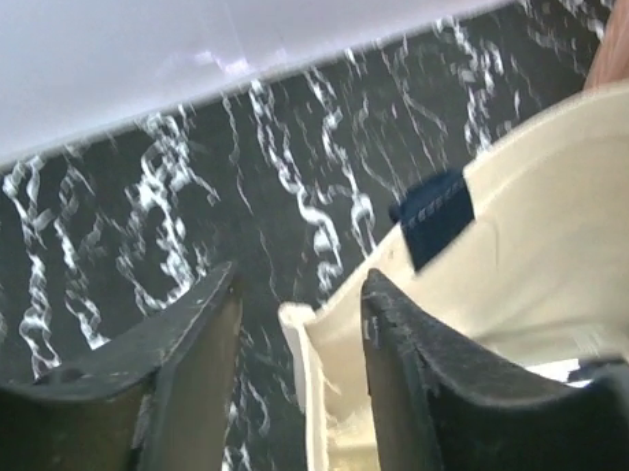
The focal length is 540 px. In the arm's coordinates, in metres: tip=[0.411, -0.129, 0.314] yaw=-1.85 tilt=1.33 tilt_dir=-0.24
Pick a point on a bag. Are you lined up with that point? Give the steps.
Bag: at (587, 245)
Spot straight below the gripper: (319, 324)
Error right in the picture: about 0.145 m
Error up in the picture: about 0.074 m
Picture right, in the arm's axes = (cos(yaw), sin(yaw)) = (cos(-1.85), sin(-1.85)) = (-0.276, -0.961)
Picture up, in the arm's axes = (-sin(yaw), cos(yaw)) = (0.961, -0.276)
Move = error right * picture right + error up * picture up = 0.145 * (-0.276, -0.961) + 0.074 * (0.961, -0.276) = (0.031, -0.160) m
Target = tip + move = (0.411, -0.129) + (0.031, -0.160) = (0.442, -0.289) m
Length of the move = sqrt(0.031^2 + (-0.160)^2) = 0.163 m
Lined up (within 0.02 m)? 0.163 >= 0.02, so no
